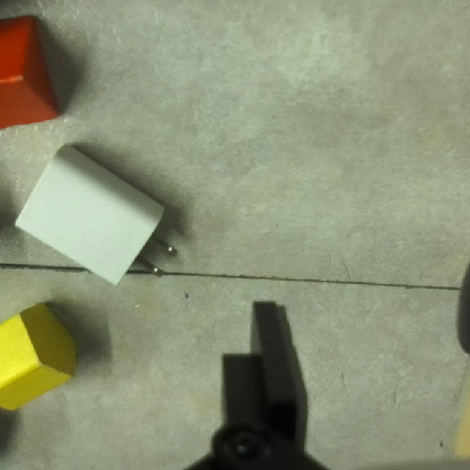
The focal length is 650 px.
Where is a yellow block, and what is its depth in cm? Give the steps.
Pixel: (19, 360)
Endpoints: (0, 325), (39, 395)
Span in the image = sqrt((39 - 0)^2 + (395 - 325)^2) = 80 px
Physical span: about 4.0 cm
Depth = focal length * physical span / span in the image = 650 * 4.0 / 80 = 32.5 cm
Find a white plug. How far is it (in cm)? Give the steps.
Pixel: (91, 215)
Endpoints: (38, 182), (144, 247)
Span in the image = sqrt((144 - 38)^2 + (247 - 182)^2) = 124 px
Physical span: about 5.2 cm
Depth = focal length * physical span / span in the image = 650 * 5.2 / 124 = 27.3 cm
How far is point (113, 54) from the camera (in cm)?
27.1
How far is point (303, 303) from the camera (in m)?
0.319
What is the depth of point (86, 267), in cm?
29.3
